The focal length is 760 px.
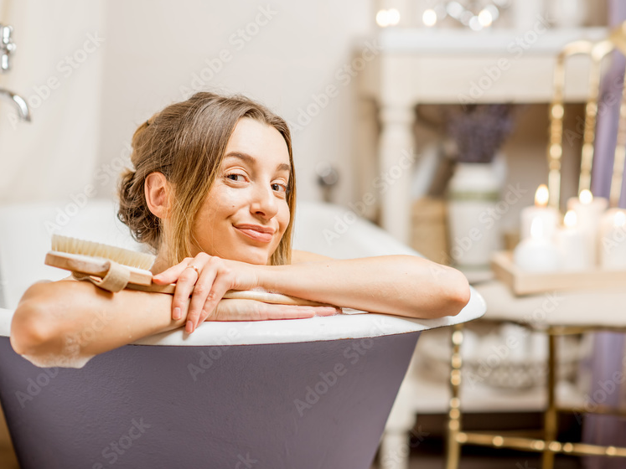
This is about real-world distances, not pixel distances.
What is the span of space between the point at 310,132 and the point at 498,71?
621 mm

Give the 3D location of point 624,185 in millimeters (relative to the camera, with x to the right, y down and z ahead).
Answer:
(764, -121, 1898)

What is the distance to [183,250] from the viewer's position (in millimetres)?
939

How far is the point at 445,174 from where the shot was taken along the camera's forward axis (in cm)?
226

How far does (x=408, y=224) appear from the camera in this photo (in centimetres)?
191

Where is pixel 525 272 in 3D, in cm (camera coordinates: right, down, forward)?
(44, 8, 161)

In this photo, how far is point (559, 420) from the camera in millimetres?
2290

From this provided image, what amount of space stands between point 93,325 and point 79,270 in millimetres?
59

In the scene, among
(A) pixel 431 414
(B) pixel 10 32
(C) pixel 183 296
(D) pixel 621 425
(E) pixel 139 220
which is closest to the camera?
(C) pixel 183 296

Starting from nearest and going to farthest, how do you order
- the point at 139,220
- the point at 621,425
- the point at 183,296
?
the point at 183,296 → the point at 139,220 → the point at 621,425

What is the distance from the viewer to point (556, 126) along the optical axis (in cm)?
187

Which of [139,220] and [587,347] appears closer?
[139,220]

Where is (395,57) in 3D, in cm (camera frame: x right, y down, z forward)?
(20, -42, 182)

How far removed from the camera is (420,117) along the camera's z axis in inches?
89.5

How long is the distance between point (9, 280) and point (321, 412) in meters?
0.86

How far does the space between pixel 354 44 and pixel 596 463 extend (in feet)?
4.25

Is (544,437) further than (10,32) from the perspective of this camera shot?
Yes

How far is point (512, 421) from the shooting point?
231cm

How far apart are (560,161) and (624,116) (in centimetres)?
49

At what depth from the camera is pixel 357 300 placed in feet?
3.02

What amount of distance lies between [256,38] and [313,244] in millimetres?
810

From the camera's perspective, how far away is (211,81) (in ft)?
7.15

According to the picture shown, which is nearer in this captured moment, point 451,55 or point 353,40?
point 451,55
